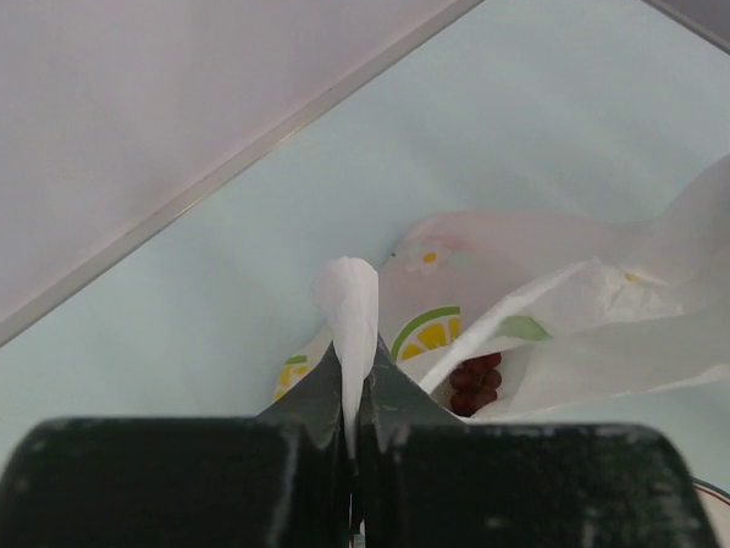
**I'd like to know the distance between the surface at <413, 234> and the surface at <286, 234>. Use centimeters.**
14.0 centimeters.

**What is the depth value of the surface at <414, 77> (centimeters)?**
60.8 centimeters.

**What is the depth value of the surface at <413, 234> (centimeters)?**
51.5 centimeters.

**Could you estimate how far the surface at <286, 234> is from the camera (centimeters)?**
52.9 centimeters.

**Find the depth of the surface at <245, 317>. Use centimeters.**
49.3 centimeters.

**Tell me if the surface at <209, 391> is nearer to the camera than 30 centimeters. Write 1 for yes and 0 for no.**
0

